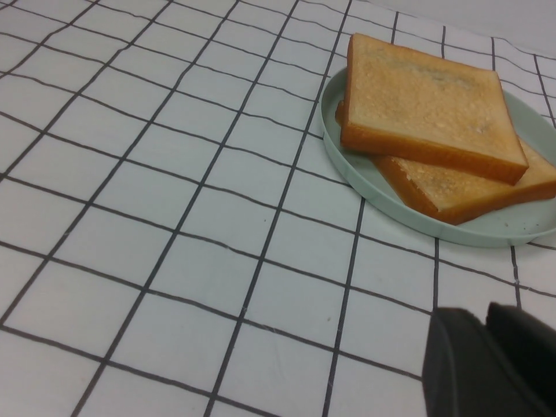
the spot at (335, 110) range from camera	0.365 meters
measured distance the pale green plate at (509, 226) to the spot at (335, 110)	0.136 meters
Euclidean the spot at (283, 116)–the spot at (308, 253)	0.120 meters
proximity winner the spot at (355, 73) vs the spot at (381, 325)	the spot at (381, 325)
